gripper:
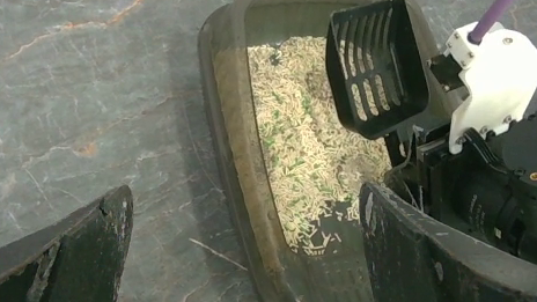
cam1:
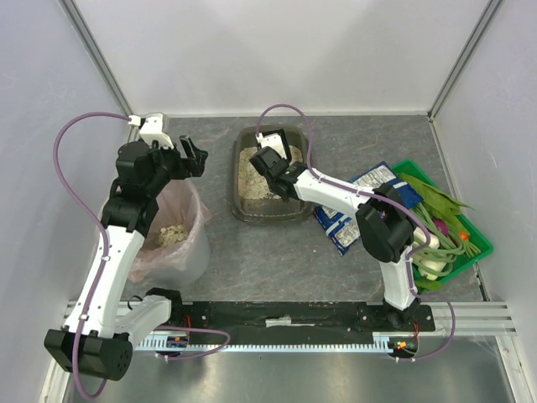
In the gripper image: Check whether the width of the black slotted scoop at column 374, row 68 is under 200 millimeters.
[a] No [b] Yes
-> b
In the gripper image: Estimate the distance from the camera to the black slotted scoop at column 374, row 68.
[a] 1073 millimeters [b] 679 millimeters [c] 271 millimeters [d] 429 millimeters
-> d
